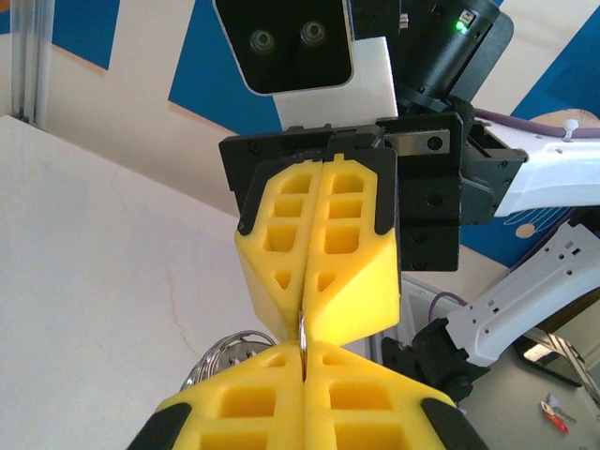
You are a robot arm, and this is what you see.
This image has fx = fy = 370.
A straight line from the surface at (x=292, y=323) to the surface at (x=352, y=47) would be 3.7 inches long.
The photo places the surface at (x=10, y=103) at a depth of 25.7 inches.
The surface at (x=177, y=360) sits 17.2 inches from the camera.
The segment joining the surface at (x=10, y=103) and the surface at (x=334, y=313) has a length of 31.6 inches.
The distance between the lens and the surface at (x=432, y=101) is 7.9 inches.
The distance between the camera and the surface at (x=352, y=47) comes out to 5.0 inches.
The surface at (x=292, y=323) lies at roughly 3.8 inches from the camera.
